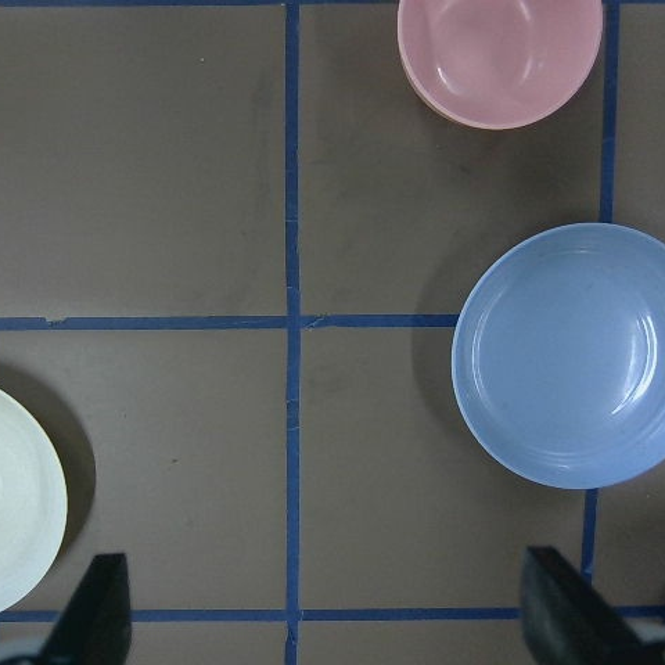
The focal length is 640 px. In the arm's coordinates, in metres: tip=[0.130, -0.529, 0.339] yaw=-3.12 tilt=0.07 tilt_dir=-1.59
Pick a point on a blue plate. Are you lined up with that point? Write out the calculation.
Blue plate: at (582, 347)
Where the gripper would land: (289, 387)
Offset right in the picture ~ 0.228 m
Offset up in the picture ~ 0.027 m
Picture right, in the arm's axes = (cos(yaw), sin(yaw)) = (cos(-3.12), sin(-3.12)) = (-1.000, -0.022)
Picture up, in the arm's axes = (-sin(yaw), cos(yaw)) = (0.022, -1.000)
Move = offset right * picture right + offset up * picture up = 0.228 * (-1.000, -0.022) + 0.027 * (0.022, -1.000) = (-0.227, -0.032) m
New position = tip + move = (0.130, -0.529) + (-0.227, -0.032) = (-0.097, -0.561) m
Length of the move = sqrt((-0.227)**2 + (-0.032)**2) = 0.229 m
Lined up (within 0.02 m)? 0.229 >= 0.02, so no
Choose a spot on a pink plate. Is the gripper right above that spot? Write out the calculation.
Pink plate: at (493, 63)
Where the gripper would land: (289, 387)
Offset right in the picture ~ 0.155 m
Offset up in the picture ~ 0.239 m
Picture right, in the arm's axes = (cos(yaw), sin(yaw)) = (cos(-3.12), sin(-3.12)) = (-1.000, -0.022)
Picture up, in the arm's axes = (-sin(yaw), cos(yaw)) = (0.022, -1.000)
Move = offset right * picture right + offset up * picture up = 0.155 * (-1.000, -0.022) + 0.239 * (0.022, -1.000) = (-0.150, -0.242) m
New position = tip + move = (0.130, -0.529) + (-0.150, -0.242) = (-0.020, -0.771) m
Length of the move = sqrt((-0.150)**2 + (-0.242)**2) = 0.285 m
Lined up (within 0.02 m)? 0.285 >= 0.02, so no
